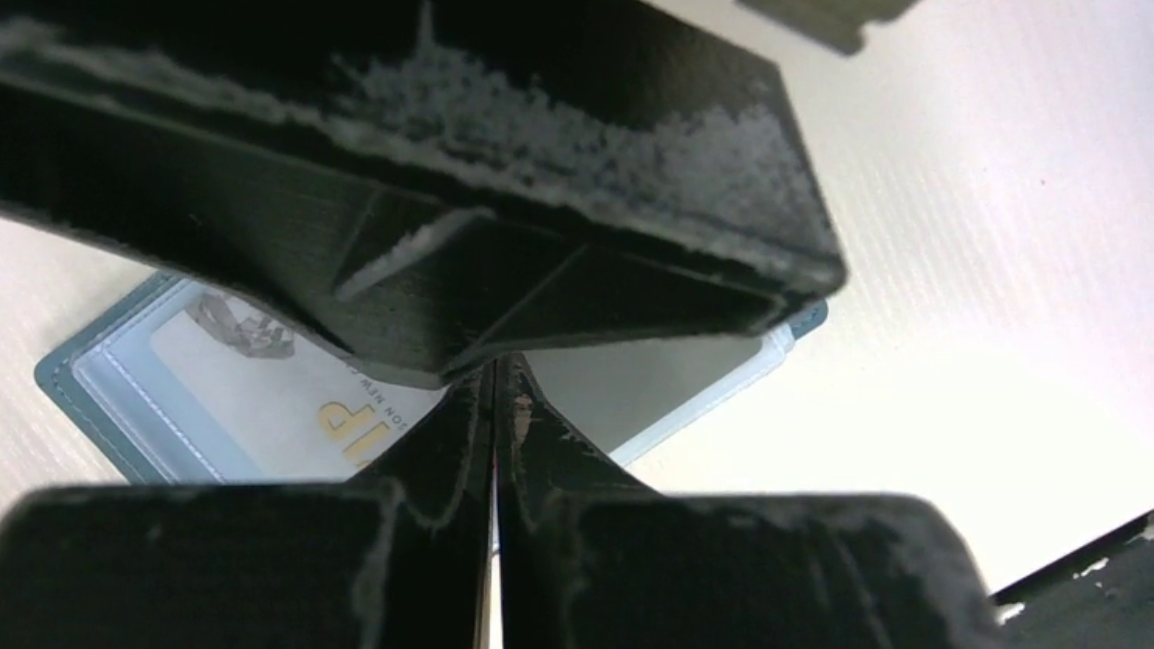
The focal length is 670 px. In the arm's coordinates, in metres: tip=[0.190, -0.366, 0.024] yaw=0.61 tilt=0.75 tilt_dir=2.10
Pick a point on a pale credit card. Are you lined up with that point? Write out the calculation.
Pale credit card: pixel (223, 369)
Where the gripper would land, going straight down: (493, 347)
Gap right in the picture ≈ -0.061 m
Gap up in the picture ≈ -0.002 m
Picture right, in the arm's axes = (cos(yaw), sin(yaw)) = (cos(0.61), sin(0.61)) = (0.820, 0.573)
Picture up, in the arm's axes = (-sin(yaw), cos(yaw)) = (-0.573, 0.820)
Move = gap right · picture right + gap up · picture up = -0.061 · (0.820, 0.573) + (-0.002) · (-0.573, 0.820) = (-0.049, -0.037) m
Target = tip + move = (0.190, -0.366) + (-0.049, -0.037) = (0.141, -0.403) m
Distance to move = √((-0.049)² + (-0.037)²) = 0.061 m
Lined up (within 0.02 m)? 0.061 ≥ 0.02, so no
